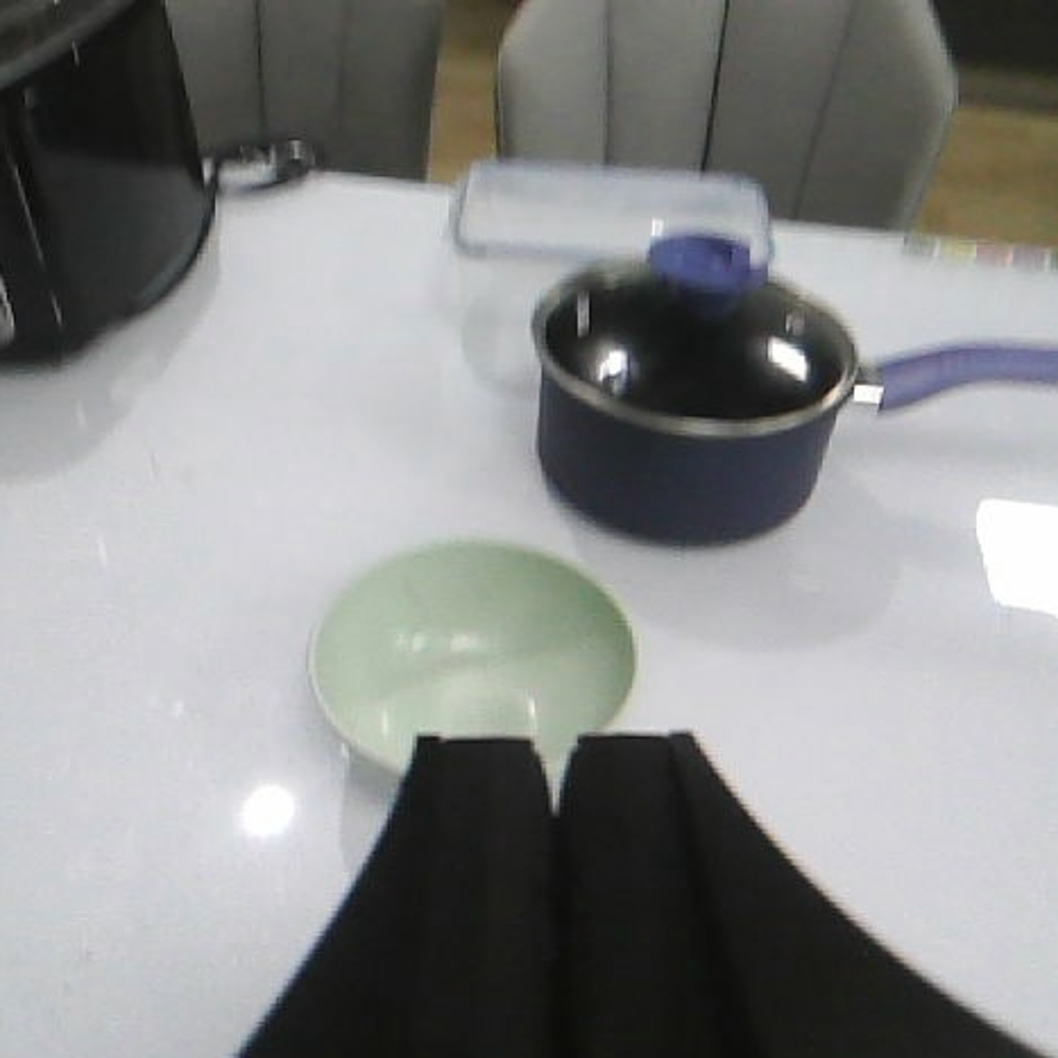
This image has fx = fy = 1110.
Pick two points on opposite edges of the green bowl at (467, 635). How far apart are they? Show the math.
Actual size ≈ 13.7 cm
Edge pixels: (309, 663), (632, 644)
Size in pixels = √((632 - 309)² + (663 - 644)²) = 324 px
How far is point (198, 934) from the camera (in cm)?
42.4
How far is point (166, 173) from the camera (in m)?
0.75
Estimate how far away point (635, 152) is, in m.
1.38
